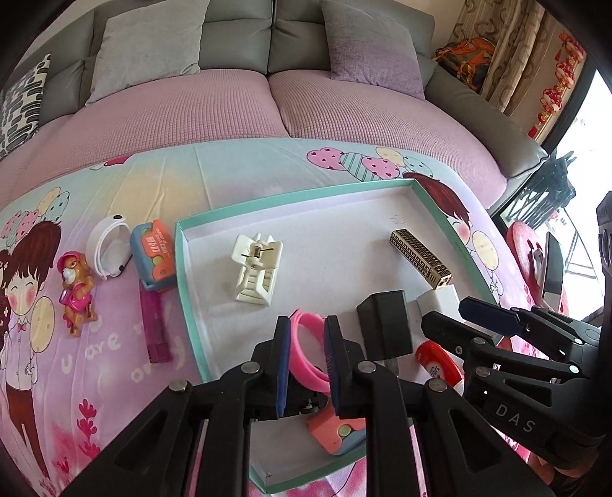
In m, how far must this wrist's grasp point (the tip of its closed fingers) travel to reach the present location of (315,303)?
0.07

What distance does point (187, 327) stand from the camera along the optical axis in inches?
5.73

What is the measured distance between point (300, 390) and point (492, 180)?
83.2 centimetres

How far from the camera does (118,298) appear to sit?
0.555 feet

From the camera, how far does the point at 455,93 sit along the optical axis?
2.185 ft

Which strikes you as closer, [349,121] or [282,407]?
[282,407]

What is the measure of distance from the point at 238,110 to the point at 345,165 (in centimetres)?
26.0

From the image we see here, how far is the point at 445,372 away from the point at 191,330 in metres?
0.20

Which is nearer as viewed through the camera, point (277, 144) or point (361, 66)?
point (277, 144)

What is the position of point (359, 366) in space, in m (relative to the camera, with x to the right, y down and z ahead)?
(0.020, 0.038, 0.080)

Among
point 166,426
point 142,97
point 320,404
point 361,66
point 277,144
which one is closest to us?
point 166,426

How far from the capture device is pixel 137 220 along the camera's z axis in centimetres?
20.9

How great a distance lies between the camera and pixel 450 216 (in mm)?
296

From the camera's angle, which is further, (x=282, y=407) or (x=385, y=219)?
(x=385, y=219)

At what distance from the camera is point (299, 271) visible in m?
0.21

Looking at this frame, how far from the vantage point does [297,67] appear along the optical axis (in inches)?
24.86

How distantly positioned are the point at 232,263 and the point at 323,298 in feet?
0.29

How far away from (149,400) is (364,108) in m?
0.63

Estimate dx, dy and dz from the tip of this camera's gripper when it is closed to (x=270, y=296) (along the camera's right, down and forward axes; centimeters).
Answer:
(-2.8, -0.8, 5.7)

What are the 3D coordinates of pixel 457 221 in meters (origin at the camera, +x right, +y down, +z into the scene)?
(0.227, -0.062, 0.293)

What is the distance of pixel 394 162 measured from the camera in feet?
1.12

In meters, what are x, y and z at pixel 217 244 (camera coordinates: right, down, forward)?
(-0.083, -0.017, 0.212)

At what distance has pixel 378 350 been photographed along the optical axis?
155 mm

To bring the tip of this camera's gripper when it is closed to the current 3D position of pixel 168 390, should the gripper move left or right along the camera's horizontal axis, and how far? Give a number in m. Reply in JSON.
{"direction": "left", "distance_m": 0.048}

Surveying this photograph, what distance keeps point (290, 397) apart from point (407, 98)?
2.921 ft

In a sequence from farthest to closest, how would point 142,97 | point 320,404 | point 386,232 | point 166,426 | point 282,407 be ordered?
point 142,97 > point 386,232 > point 320,404 > point 282,407 > point 166,426

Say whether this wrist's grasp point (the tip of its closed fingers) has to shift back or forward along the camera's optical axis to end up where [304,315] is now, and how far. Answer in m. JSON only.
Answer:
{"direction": "forward", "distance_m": 0.048}
